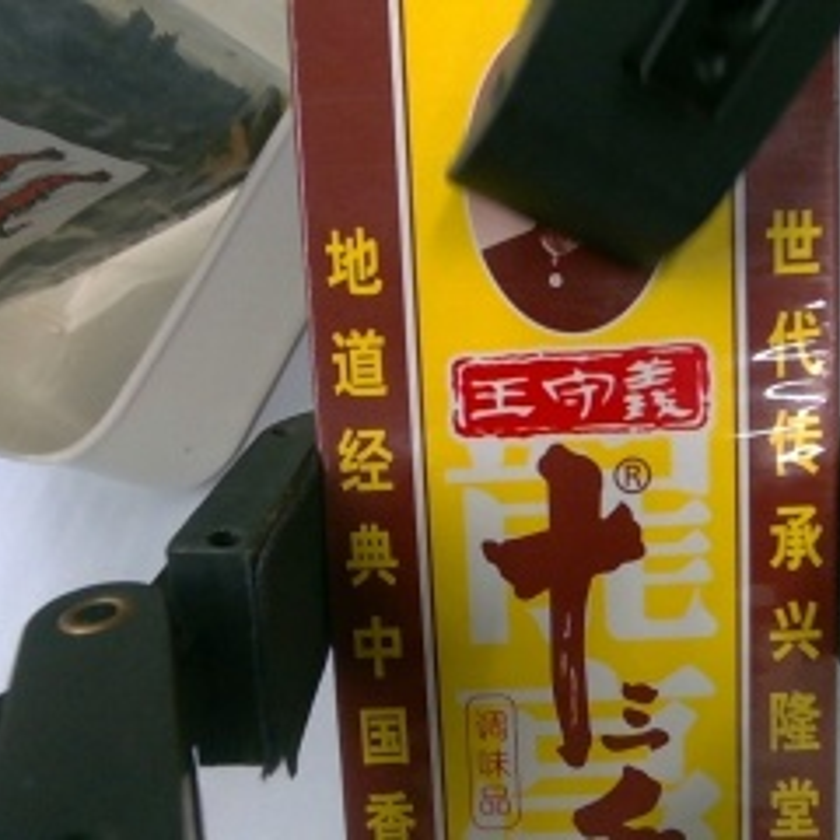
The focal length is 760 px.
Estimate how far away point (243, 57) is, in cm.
17.7
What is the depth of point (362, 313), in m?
0.076
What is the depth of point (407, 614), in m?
0.079
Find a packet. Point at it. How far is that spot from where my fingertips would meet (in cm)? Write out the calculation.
Where the fingertips would meet: at (555, 470), depth ≈ 11.4 cm
Packet: at (579, 421), depth ≈ 7.6 cm
Ahead = object depth - fingertip depth = 7.6 - 11.4 = -3.8 cm
Right of the fingertips ≈ -0.1 cm
Down from the fingertips ≈ -0.7 cm
Distance = √(ahead² + right² + down²) = √((-3.8)² + (-0.1)² + (-0.7)²) = 3.9 cm
